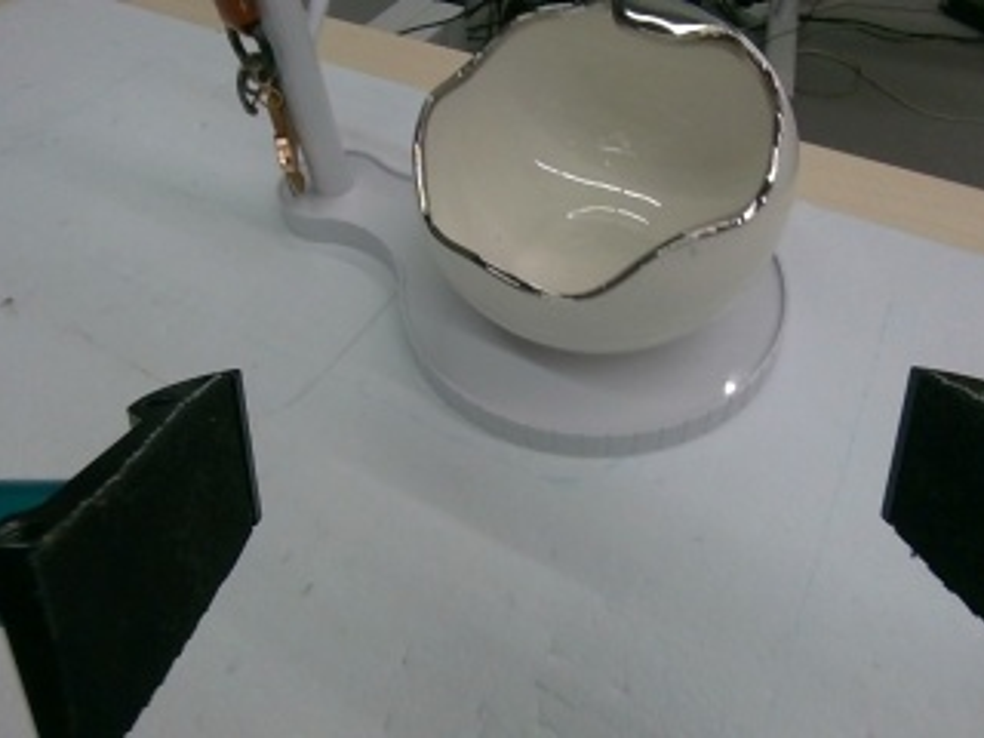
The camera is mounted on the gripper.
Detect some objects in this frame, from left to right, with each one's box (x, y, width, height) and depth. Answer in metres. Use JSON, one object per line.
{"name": "white stand", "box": [258, 0, 96, 194], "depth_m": 0.278}
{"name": "white stand", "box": [286, 157, 501, 298], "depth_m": 0.258}
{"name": "white ceramic bowl", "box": [415, 3, 381, 351], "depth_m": 0.287}

